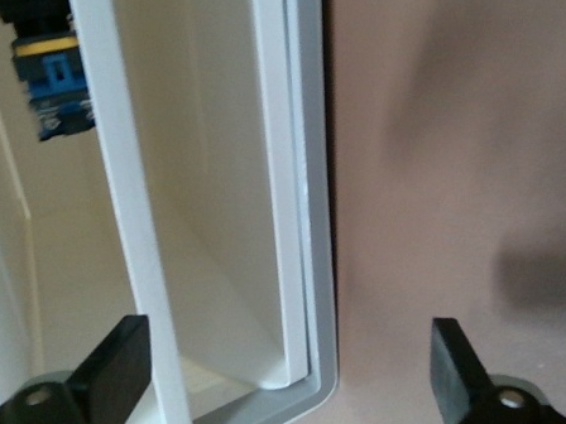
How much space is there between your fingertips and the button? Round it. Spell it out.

six inches

